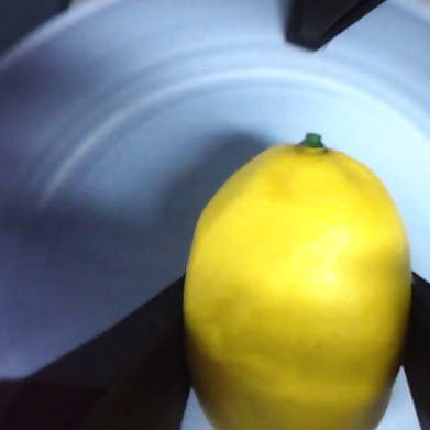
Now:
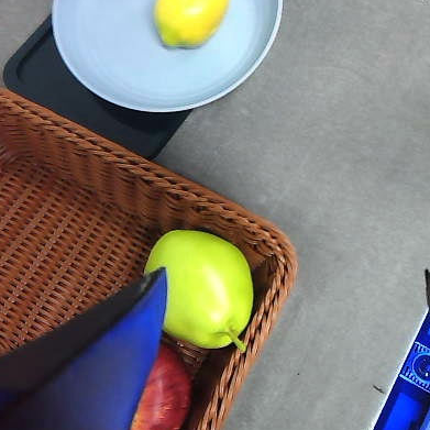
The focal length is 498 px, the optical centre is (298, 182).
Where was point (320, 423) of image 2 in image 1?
out of view
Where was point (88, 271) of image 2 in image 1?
out of view
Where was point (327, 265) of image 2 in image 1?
out of view
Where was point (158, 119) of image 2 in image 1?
out of view
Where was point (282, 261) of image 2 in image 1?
out of view
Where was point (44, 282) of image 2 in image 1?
out of view
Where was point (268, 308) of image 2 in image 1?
out of view
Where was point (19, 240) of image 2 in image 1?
out of view
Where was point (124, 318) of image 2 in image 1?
on the gripper
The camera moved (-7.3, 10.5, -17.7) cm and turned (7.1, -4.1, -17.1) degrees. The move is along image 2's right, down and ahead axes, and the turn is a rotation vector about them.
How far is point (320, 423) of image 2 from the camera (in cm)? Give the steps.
Match in image 1: out of view, so can't triangulate
Depth ≈ 37.0 cm
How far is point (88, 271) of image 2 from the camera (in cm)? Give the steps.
Match in image 1: out of view, so can't triangulate
Depth ≈ 39.6 cm
